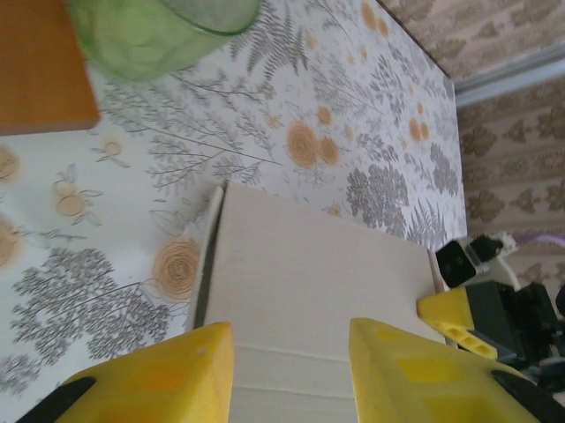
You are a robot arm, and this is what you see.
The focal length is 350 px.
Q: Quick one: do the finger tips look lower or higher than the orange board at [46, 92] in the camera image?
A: In the camera image, the finger tips appear lower than the orange board at [46, 92].
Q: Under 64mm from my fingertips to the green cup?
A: no
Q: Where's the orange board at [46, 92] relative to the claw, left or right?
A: left
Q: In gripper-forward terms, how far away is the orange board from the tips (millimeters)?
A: 111mm more.
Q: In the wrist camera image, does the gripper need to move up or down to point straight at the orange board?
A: Looks like up.
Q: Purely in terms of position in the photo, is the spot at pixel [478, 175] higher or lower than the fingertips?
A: The spot at pixel [478, 175] is higher in the photo.
